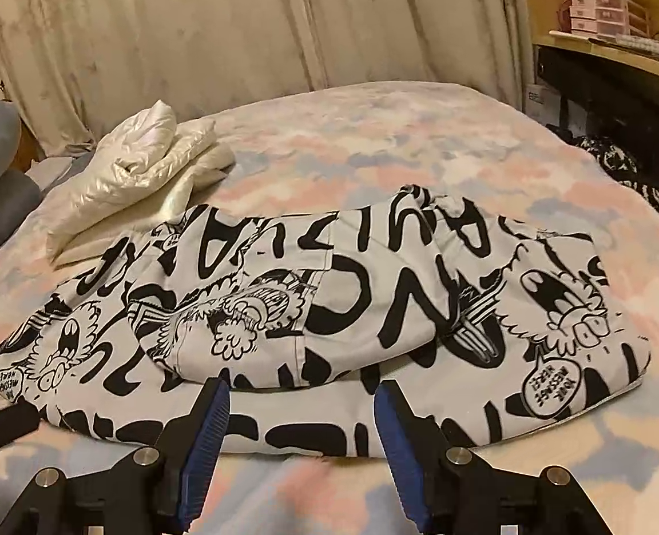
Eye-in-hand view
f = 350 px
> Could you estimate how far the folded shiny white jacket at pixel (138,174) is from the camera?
About 20.9in.
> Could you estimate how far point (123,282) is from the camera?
About 18.0in.
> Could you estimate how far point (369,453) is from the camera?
About 9.3in.
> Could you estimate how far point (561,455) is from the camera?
About 8.3in.
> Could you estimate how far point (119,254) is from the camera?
About 19.9in.
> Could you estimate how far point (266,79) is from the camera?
About 55.4in.
